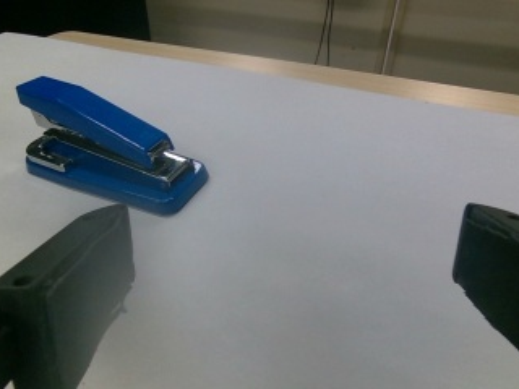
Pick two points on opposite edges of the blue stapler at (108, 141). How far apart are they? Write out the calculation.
True span ≈ 5.7 cm
Endpoints: (91, 191), (120, 109)
Span in the image = √((120 − 91)² + (191 − 109)²) = 87 px
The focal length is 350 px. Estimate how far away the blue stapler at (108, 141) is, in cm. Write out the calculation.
Distance from the camera = focal length × true span ÷ span in the image = 350 × 5.7 ÷ 87 = 22.9 cm
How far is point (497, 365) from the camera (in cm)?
14.5
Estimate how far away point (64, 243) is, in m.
0.071
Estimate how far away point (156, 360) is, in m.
0.150
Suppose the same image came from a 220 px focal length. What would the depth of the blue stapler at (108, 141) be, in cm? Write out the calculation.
Distance from the camera = focal length × true span ÷ span in the image = 220 × 5.7 ÷ 87 = 14.4 cm
